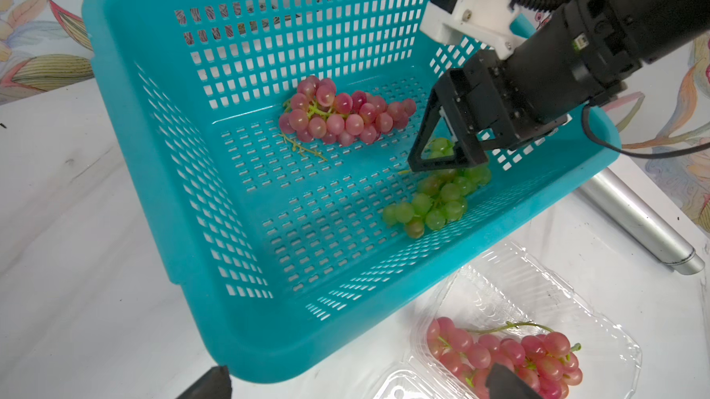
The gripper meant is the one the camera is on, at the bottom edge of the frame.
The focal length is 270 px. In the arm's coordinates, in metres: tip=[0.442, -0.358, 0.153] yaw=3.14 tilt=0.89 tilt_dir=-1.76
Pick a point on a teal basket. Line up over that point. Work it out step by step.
Teal basket: at (288, 264)
Where the gripper would land: (325, 365)
Offset right in the picture ≈ -0.036 m
Offset up in the picture ≈ 0.077 m
Picture right, in the arm's axes = (cos(yaw), sin(yaw)) = (cos(3.14), sin(3.14)) = (-1.000, 0.002)
Picture up, in the arm's axes = (-sin(yaw), cos(yaw)) = (-0.002, -1.000)
Move = offset right * picture right + offset up * picture up = -0.036 * (-1.000, 0.002) + 0.077 * (-0.002, -1.000) = (0.036, -0.077) m
Goal = tip + move = (0.442, -0.358) + (0.036, -0.077) = (0.478, -0.435) m
Distance to move = sqrt(0.036^2 + (-0.077)^2) = 0.085 m
Lined up before moving (within 0.02 m)? 0.085 >= 0.02, so no
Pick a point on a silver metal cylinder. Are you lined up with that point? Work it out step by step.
Silver metal cylinder: at (606, 189)
Where the gripper would land: (325, 365)
Offset right in the picture ≈ 0.325 m
Offset up in the picture ≈ 0.176 m
Picture right, in the arm's axes = (cos(yaw), sin(yaw)) = (cos(3.14), sin(3.14)) = (-1.000, 0.002)
Picture up, in the arm's axes = (-sin(yaw), cos(yaw)) = (-0.002, -1.000)
Move = offset right * picture right + offset up * picture up = 0.325 * (-1.000, 0.002) + 0.176 * (-0.002, -1.000) = (-0.325, -0.175) m
Goal = tip + move = (0.442, -0.358) + (-0.325, -0.175) = (0.117, -0.533) m
Distance to move = sqrt((-0.325)^2 + (-0.175)^2) = 0.369 m
Lined up (within 0.02 m)? 0.369 >= 0.02, so no
